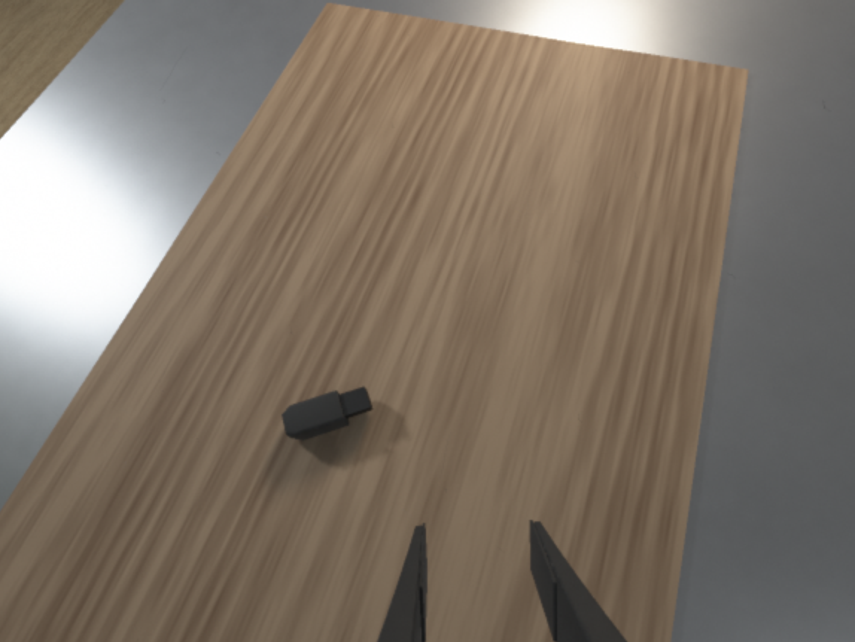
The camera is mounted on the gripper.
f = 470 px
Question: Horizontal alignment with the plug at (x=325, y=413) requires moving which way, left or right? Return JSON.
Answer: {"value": "left"}

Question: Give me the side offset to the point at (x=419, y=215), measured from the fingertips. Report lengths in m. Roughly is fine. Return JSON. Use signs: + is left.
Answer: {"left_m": 0.03}

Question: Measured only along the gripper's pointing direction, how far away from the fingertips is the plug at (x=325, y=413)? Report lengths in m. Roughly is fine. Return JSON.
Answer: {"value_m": 0.11}

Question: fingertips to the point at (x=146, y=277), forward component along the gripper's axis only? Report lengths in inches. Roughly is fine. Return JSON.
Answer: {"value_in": 8}

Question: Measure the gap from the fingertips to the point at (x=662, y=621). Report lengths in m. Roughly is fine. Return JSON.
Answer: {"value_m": 0.14}

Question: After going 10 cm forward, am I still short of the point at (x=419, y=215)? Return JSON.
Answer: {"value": true}

